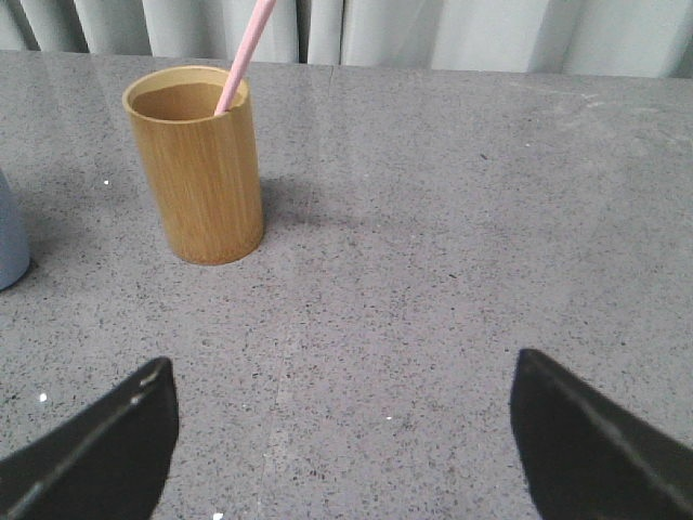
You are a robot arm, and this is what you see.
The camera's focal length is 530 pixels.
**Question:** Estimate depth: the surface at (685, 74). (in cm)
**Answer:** That's 67.9 cm.

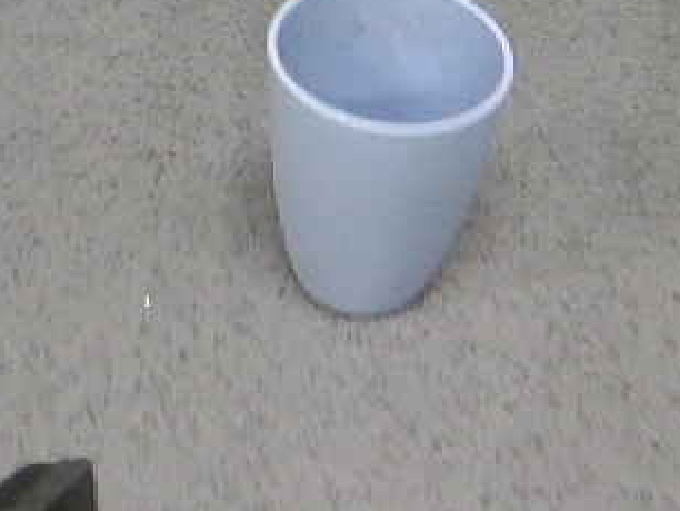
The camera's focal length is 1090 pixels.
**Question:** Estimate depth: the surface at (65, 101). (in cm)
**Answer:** That's 47.2 cm.

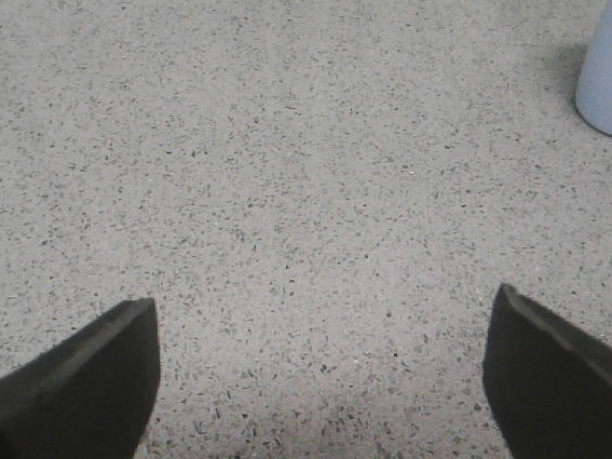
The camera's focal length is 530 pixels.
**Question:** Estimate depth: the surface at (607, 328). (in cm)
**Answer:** That's 25.6 cm.

